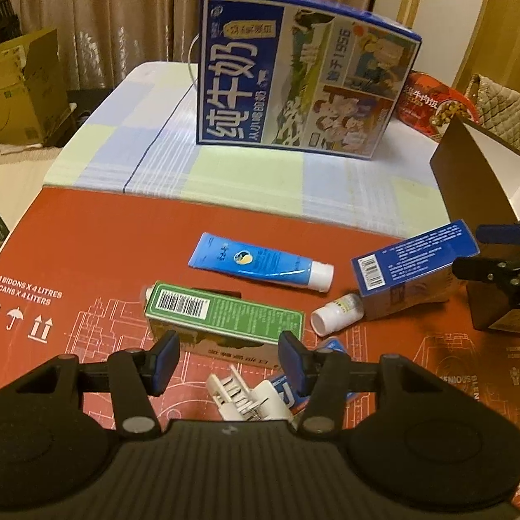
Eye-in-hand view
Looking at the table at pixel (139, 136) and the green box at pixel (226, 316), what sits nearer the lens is the green box.
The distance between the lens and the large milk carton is 0.328 m.
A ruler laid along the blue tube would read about 0.140 m.
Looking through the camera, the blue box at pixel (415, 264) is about 0.226 m away.
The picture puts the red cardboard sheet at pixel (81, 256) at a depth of 0.300 m.
